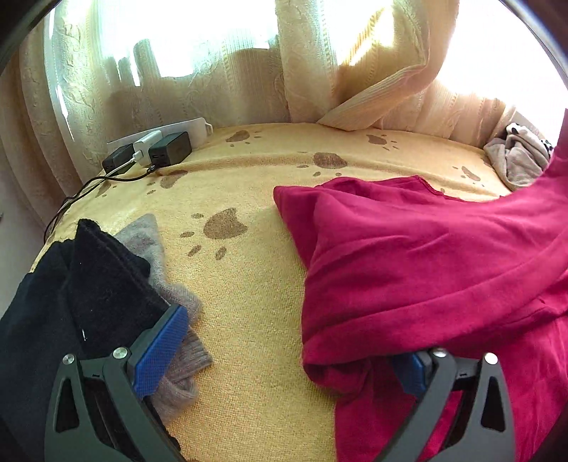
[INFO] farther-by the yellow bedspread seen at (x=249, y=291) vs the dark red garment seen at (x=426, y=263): 6.2 centimeters.
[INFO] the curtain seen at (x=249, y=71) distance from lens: 30.1 centimeters.
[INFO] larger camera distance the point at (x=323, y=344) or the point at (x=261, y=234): The point at (x=261, y=234).
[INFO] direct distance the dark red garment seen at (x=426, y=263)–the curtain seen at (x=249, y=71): 40.1 centimeters.
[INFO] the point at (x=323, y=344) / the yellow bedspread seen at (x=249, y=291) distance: 7.3 centimeters.
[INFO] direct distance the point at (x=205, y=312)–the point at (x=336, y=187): 15.9 centimeters.
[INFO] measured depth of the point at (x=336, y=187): 20.1 centimeters.
